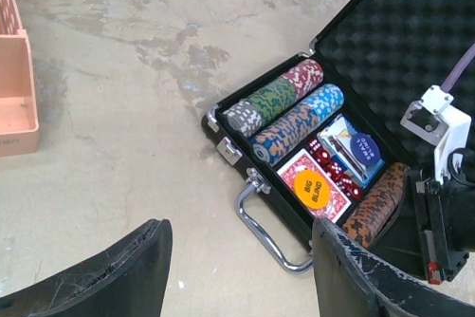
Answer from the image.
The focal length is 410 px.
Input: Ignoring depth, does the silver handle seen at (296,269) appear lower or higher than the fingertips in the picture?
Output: lower
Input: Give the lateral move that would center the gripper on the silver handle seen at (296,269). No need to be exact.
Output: 4 centimeters right
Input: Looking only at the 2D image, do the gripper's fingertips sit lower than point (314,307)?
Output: no
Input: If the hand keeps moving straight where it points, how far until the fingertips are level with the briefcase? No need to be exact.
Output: 28 centimeters
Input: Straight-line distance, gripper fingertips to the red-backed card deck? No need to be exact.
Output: 35 centimeters
